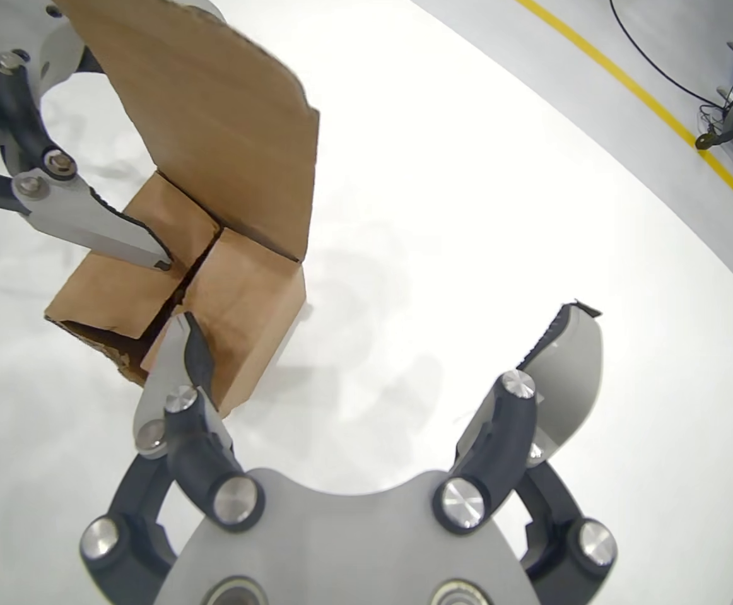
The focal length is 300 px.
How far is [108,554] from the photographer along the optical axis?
0.192ft

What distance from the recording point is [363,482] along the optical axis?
20.4cm

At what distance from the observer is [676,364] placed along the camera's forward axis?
0.27 metres

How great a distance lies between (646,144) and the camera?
1268 millimetres

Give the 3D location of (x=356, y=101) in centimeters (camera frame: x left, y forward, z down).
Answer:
(1.0, 24.8, -16.9)

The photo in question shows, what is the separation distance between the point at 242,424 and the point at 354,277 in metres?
0.12

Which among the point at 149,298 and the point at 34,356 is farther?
the point at 34,356

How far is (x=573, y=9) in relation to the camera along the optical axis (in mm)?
1388

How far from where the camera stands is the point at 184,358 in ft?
0.30

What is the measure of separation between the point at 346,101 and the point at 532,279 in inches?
8.42

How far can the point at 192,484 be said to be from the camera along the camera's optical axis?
2.50 inches

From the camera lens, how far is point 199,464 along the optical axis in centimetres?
6.5

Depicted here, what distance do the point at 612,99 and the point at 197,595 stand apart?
76.21 inches

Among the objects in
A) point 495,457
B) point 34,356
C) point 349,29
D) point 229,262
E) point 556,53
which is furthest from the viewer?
point 556,53

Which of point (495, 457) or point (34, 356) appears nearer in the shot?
point (495, 457)

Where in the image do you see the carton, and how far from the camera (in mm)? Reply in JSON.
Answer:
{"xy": [245, 302], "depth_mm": 124}

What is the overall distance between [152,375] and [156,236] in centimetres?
6.7

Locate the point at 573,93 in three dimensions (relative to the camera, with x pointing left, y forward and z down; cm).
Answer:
(-88.7, 124.2, -89.9)
